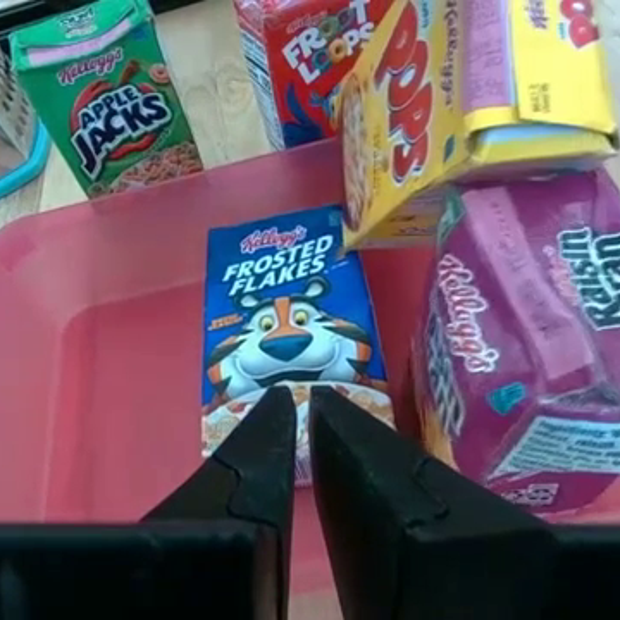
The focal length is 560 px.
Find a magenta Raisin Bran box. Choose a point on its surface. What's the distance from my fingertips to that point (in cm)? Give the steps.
Where the fingertips would meet: pixel (296, 408), depth ≈ 10.9 cm
Magenta Raisin Bran box: pixel (570, 384), depth ≈ 11.3 cm
Forward = object depth − fingertip depth = 11.3 − 10.9 = 0.4 cm
Right of the fingertips ≈ 5.6 cm
Down from the fingertips ≈ -0.4 cm
Distance = √(forward² + right² + down²) = √(0.4² + 5.6² + (-0.4)²) = 5.6 cm
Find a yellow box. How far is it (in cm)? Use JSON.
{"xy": [474, 102], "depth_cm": 13.2}
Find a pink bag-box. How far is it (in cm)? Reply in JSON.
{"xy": [69, 441], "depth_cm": 27.3}
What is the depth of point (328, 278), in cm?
24.4
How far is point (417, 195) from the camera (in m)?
0.16
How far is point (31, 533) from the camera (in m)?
0.04
